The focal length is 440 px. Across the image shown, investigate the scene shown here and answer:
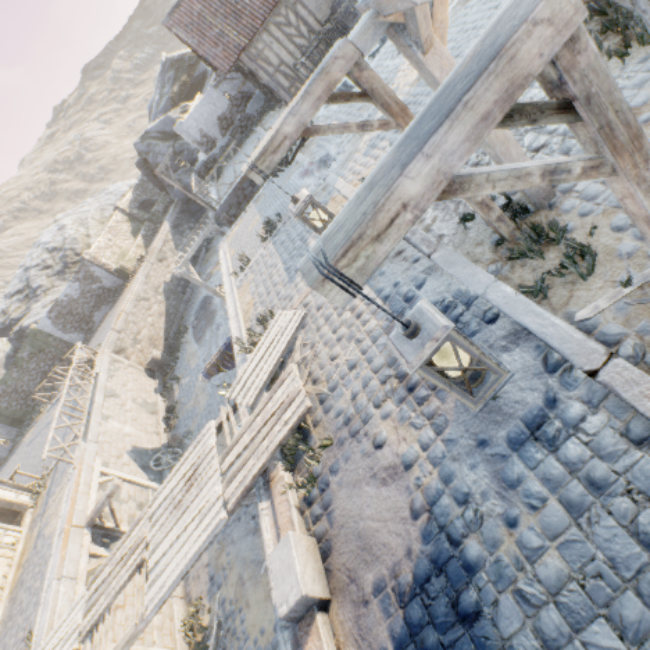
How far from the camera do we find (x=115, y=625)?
11.5 metres

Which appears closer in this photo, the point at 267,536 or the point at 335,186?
the point at 267,536

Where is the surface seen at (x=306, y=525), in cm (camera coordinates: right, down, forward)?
(-20, 248, 574)

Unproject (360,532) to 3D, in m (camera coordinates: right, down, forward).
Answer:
(0.41, 2.26, 5.00)

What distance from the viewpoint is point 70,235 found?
128 feet

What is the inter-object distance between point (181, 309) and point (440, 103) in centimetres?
2958

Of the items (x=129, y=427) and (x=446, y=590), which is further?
(x=129, y=427)

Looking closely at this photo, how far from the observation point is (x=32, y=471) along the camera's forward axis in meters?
22.3

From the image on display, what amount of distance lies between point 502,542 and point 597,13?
737cm

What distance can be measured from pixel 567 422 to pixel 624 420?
1.48 feet

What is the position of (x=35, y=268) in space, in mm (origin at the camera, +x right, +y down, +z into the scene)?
(-24050, -4893, 39046)

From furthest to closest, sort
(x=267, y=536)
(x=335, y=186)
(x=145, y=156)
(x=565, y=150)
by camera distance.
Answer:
(x=145, y=156), (x=335, y=186), (x=267, y=536), (x=565, y=150)

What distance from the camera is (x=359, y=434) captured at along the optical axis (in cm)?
579

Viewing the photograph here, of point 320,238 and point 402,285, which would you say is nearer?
point 320,238

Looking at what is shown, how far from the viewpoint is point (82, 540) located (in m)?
13.0

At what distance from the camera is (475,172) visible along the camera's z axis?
1861 mm

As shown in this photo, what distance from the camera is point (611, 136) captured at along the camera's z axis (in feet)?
6.22

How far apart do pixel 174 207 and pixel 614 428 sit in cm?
3498

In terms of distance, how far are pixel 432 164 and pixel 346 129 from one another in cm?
283

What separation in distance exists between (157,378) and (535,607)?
80.7 feet

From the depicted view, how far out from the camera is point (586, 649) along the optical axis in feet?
9.79

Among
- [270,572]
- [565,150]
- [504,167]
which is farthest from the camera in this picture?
[270,572]

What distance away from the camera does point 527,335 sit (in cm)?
448
